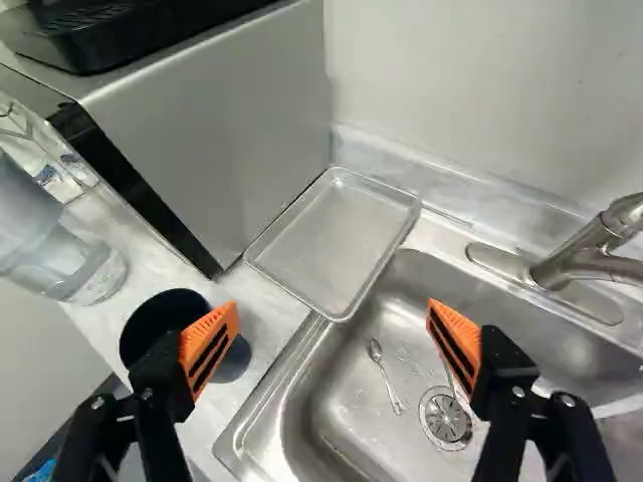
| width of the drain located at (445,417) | 97 millimetres. |
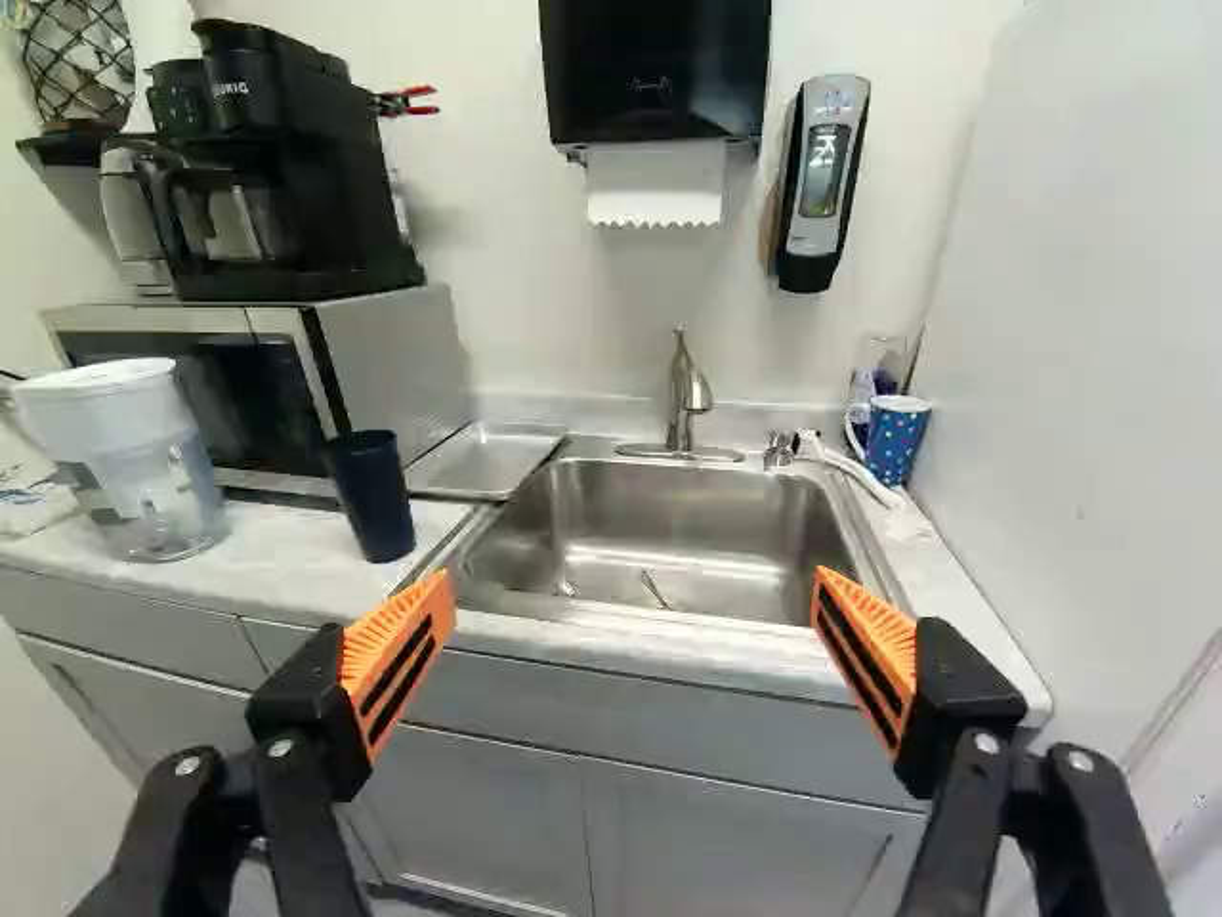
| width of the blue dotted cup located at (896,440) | 78 millimetres. |
